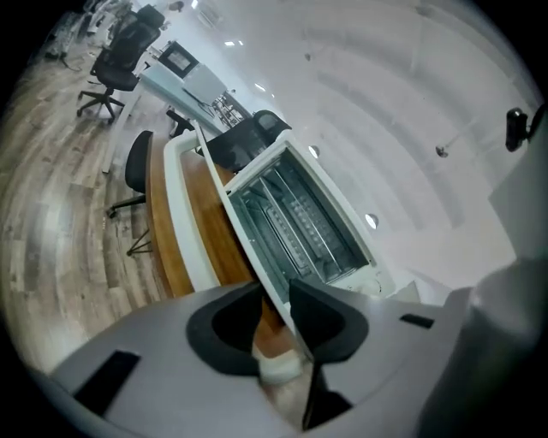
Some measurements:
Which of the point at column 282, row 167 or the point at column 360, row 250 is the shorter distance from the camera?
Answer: the point at column 360, row 250
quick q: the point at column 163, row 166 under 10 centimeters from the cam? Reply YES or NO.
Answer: NO
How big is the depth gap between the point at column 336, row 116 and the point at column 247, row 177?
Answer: 303.0 centimeters
